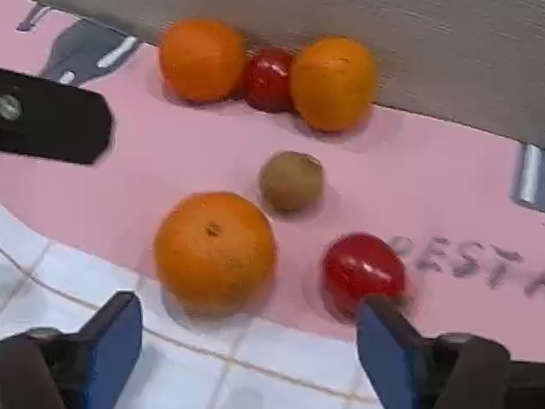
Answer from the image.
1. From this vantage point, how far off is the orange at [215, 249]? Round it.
about 9in
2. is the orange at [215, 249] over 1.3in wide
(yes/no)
yes
